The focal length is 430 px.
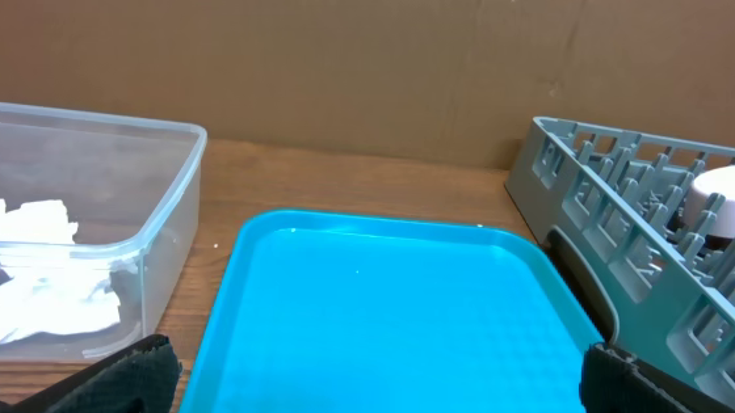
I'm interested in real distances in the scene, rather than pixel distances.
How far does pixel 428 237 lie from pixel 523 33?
1.041 feet

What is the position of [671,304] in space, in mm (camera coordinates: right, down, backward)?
(215, 70, -292)

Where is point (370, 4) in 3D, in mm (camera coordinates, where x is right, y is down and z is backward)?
(4, -247, -521)

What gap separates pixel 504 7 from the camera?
1.755ft

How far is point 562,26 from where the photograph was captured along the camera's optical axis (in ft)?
1.818

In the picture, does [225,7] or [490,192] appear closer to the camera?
[225,7]

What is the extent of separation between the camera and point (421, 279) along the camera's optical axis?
38.2 cm

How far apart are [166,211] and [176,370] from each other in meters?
0.175

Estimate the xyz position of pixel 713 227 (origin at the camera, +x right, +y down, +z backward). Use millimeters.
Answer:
(395, 24, -470)

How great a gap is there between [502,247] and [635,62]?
0.372 metres

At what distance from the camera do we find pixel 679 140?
1.908ft

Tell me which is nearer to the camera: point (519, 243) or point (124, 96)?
point (519, 243)

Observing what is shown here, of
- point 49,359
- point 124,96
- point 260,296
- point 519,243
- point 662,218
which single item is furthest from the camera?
point 124,96

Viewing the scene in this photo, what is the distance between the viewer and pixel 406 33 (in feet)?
1.776

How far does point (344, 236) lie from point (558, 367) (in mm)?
221

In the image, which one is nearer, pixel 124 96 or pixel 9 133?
pixel 9 133

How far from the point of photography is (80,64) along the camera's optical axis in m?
0.530

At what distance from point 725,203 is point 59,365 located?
622 mm

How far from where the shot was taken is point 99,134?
13.98 inches

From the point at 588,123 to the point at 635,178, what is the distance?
0.344 feet

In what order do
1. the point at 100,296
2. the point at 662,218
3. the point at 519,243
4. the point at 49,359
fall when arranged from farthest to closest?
the point at 662,218 > the point at 519,243 > the point at 49,359 > the point at 100,296

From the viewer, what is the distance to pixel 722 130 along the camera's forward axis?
65.7 centimetres

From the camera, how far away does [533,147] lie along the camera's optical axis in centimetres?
53.2
